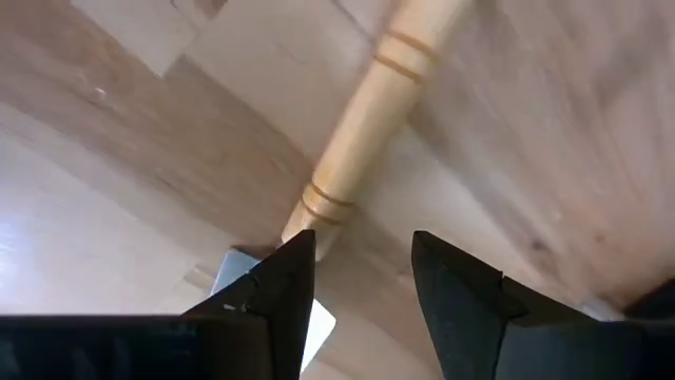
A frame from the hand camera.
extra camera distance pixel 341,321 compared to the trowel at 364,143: 4 centimeters
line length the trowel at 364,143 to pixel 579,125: 9 centimeters
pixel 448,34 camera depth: 11 centimeters
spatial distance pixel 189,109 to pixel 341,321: 11 centimeters
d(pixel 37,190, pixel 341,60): 11 centimeters
